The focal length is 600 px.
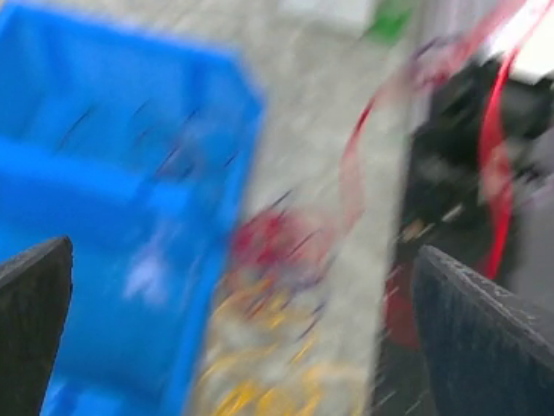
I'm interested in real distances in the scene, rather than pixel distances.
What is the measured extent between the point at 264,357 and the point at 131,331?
0.371 feet

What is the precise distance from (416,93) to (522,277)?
22.9cm

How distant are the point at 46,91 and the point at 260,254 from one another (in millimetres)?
268

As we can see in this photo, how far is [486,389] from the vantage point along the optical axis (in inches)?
3.95

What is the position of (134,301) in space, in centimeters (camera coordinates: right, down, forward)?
(-12.1, 7.9, 50.4)

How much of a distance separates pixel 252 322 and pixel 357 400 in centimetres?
10.7

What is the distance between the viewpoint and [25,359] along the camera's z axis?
0.396 feet

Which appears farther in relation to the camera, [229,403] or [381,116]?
[381,116]

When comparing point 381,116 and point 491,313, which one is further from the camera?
point 381,116

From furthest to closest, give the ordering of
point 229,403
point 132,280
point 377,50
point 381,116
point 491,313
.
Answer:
1. point 377,50
2. point 381,116
3. point 132,280
4. point 229,403
5. point 491,313

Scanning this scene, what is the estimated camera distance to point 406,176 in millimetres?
607

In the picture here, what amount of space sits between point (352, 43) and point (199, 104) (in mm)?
227

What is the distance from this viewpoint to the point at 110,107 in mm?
586

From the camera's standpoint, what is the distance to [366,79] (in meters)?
0.664

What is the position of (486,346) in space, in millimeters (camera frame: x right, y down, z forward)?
(35, 23, 100)

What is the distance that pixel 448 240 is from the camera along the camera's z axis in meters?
0.574

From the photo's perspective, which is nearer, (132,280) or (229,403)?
(229,403)

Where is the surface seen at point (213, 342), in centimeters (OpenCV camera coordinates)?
(-5.4, 11.2, 50.2)

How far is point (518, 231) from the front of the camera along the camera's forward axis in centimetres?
59.5

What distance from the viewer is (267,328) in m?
0.514

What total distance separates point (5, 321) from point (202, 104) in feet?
1.520

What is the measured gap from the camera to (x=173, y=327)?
49.9 centimetres

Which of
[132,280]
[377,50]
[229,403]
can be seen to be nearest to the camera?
[229,403]
